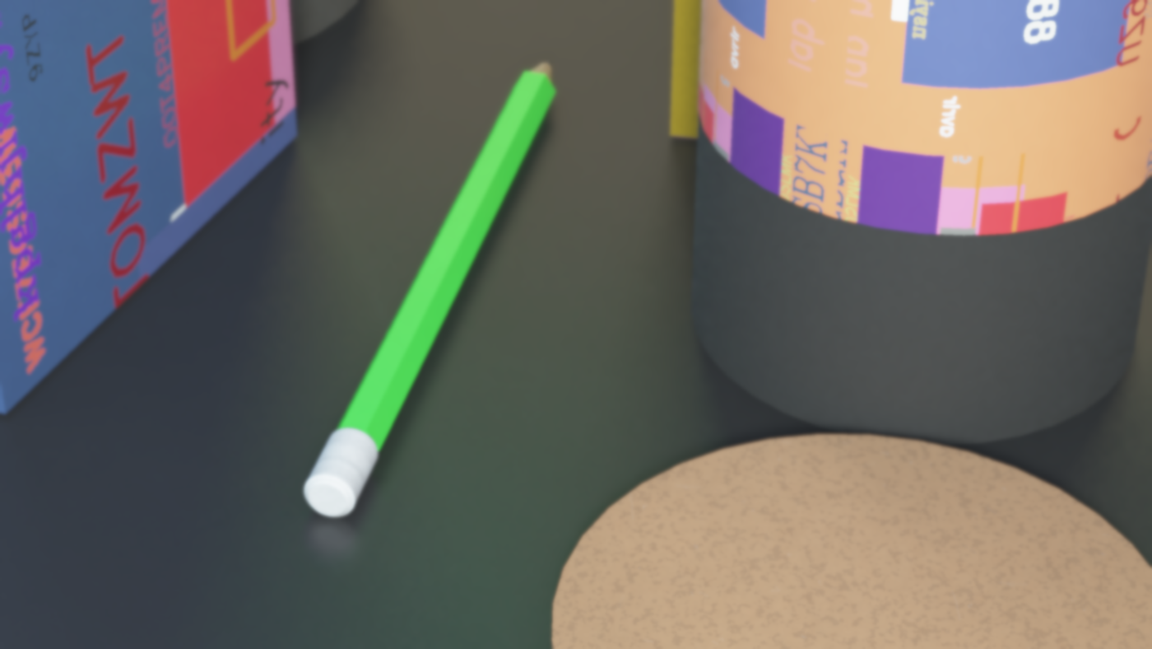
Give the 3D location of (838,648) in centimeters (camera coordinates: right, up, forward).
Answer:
(3.7, -4.6, 37.6)

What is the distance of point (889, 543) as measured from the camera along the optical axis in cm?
39.5

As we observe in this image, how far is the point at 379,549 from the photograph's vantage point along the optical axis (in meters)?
0.399

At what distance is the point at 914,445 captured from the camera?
16.33 inches

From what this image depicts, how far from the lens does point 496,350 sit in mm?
442

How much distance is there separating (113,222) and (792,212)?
117 millimetres

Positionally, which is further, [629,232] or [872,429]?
[629,232]

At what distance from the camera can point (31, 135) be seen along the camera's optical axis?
413 millimetres

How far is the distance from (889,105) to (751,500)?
0.210 feet

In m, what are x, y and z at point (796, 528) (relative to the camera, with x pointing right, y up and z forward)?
(0.033, -0.031, 0.398)

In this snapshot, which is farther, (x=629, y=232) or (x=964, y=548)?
(x=629, y=232)

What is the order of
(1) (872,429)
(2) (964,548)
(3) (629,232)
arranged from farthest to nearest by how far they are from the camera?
(3) (629,232), (1) (872,429), (2) (964,548)

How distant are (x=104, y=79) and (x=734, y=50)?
0.104 metres

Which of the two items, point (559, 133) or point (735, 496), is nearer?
point (735, 496)

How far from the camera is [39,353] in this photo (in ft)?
1.413

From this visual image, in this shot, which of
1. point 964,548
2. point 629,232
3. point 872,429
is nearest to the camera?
point 964,548

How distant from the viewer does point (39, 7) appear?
40.6 centimetres

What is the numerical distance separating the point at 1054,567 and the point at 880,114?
0.072 m

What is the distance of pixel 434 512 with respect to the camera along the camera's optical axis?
16.02 inches

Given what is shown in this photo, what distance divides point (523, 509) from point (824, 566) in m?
0.048

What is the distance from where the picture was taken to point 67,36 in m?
0.415

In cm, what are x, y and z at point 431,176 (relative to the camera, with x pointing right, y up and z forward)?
(-2.7, 2.7, 48.8)
